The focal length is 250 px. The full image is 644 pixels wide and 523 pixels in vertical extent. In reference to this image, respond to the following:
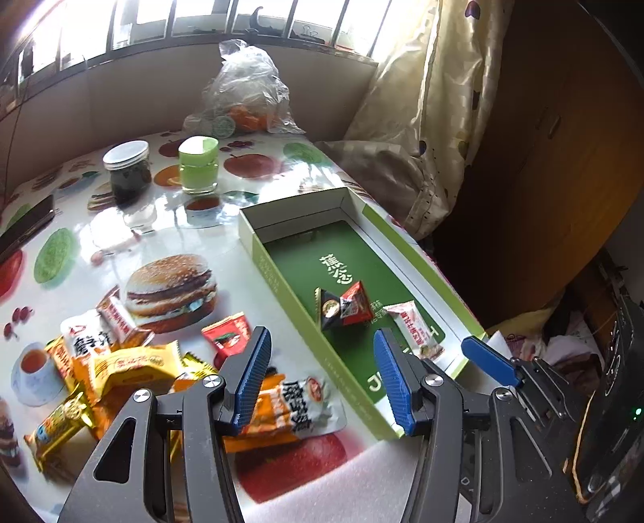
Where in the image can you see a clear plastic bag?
[242,93]

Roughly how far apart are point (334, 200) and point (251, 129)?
0.278 m

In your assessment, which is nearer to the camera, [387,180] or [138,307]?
[138,307]

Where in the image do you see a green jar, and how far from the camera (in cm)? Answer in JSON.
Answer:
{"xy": [199, 165], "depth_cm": 26.0}

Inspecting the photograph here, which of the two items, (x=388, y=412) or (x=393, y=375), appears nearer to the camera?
(x=393, y=375)

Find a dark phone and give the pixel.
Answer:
(24,225)

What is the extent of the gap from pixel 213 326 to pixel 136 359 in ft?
0.239

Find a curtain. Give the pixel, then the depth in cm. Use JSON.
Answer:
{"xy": [423, 121], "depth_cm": 49.7}

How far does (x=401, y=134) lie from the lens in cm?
61.5

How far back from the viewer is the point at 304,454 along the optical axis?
0.145m

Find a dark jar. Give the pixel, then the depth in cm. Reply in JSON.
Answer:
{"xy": [127, 171], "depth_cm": 23.5}

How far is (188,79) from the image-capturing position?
1.188 feet

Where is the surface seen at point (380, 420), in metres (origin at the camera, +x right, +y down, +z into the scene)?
(0.042, 0.105, 0.147)

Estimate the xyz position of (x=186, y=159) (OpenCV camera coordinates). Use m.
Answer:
(-0.163, -0.136, 0.249)

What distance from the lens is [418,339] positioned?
0.687 feet

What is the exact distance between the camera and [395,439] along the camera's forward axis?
0.154 m

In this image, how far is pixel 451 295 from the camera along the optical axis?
0.233 meters

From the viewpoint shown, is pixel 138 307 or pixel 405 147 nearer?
pixel 138 307

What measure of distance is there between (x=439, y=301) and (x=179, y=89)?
0.628m

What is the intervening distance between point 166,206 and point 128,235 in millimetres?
64

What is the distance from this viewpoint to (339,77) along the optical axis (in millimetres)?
537

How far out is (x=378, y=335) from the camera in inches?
4.36
